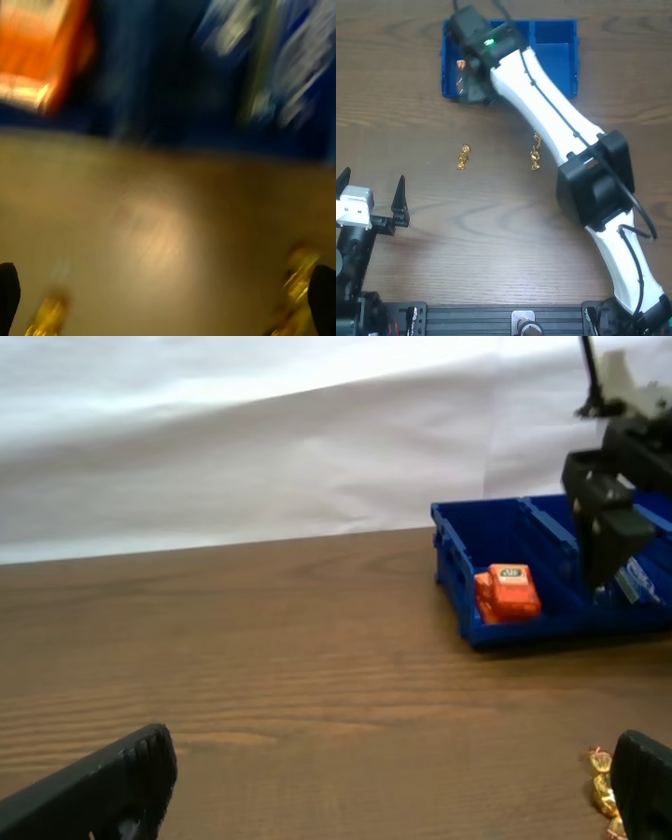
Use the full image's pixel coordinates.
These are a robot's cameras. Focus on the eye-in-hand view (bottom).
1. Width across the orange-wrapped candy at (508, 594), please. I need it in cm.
3.7 centimeters
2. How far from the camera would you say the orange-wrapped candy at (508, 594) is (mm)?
387 millimeters
